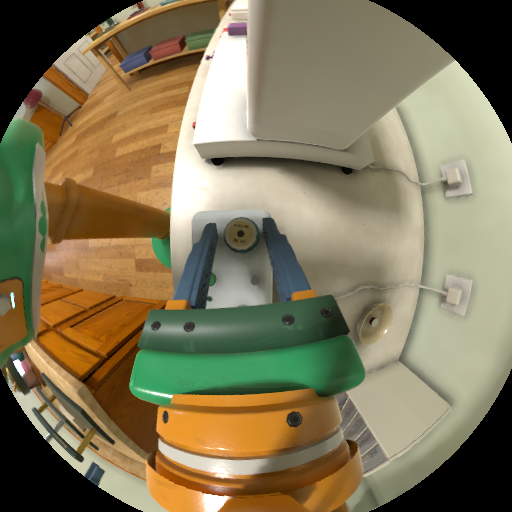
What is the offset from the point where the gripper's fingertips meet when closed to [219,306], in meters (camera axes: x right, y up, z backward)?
(-0.033, -0.096, -0.050)

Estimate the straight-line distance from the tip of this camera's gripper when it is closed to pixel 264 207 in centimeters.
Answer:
11.6

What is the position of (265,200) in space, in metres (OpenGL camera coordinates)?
(0.015, 0.091, -0.265)

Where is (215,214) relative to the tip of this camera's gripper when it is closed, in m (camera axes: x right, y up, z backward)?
(-0.035, 0.024, -0.041)

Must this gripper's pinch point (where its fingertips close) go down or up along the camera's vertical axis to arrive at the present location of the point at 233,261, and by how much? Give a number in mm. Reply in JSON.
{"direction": "down", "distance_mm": 35}

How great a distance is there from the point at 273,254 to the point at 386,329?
1.221ft

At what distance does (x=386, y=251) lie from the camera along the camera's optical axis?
0.28m

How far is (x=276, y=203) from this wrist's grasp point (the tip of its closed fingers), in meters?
0.13

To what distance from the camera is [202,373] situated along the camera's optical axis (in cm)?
4.1

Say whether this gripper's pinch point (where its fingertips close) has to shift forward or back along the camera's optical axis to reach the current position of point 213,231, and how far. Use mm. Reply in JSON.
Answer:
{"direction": "back", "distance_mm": 21}

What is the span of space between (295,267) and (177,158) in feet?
0.96

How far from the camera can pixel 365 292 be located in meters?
0.29

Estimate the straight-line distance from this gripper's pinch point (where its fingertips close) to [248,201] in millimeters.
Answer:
116

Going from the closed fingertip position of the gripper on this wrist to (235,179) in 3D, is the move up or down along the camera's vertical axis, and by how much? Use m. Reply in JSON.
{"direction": "up", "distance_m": 0.099}

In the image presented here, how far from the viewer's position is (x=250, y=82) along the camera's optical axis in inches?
3.78

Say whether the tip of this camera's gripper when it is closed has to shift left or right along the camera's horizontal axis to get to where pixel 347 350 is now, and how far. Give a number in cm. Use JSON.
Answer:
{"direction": "right", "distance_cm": 4.6}

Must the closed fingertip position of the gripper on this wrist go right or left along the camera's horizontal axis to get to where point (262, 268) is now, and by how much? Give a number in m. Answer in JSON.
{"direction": "right", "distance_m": 0.024}

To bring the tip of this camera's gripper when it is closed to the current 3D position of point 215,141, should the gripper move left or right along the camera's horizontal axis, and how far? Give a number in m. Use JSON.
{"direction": "left", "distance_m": 0.041}

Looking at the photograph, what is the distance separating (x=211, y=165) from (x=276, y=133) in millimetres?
129

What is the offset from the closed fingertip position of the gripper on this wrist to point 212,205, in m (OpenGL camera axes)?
(-0.055, 0.055, -0.097)
